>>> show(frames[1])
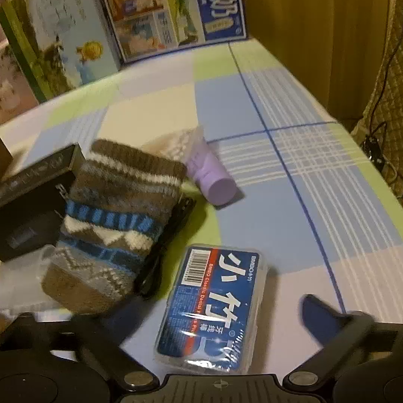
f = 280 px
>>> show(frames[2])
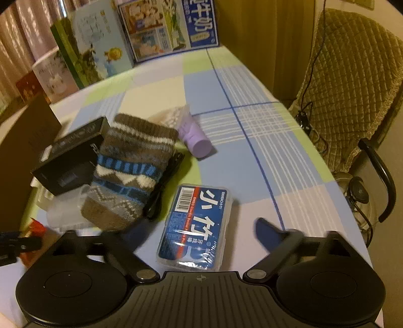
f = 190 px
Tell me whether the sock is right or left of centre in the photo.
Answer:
left
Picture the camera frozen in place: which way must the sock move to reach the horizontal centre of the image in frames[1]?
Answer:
right
